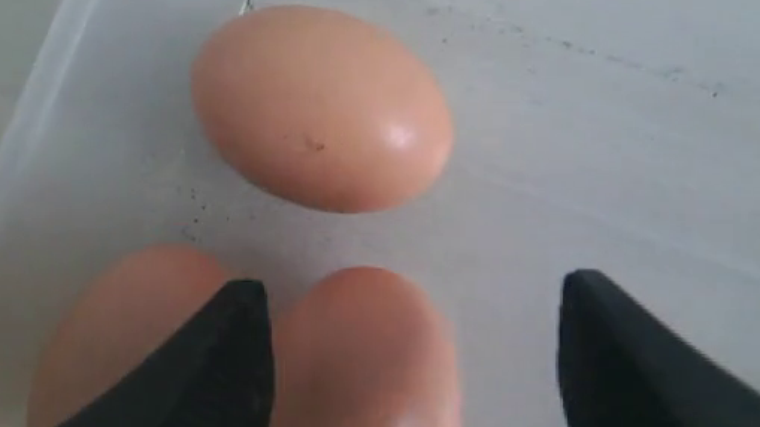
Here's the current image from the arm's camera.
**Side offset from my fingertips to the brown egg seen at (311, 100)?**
2 cm to the left.

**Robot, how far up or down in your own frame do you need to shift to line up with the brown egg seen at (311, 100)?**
3 cm up.

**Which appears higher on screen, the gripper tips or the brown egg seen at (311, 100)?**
The brown egg seen at (311, 100).

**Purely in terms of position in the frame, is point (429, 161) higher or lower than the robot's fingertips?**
Higher.

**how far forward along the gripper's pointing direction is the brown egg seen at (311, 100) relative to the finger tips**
Approximately 4 cm.

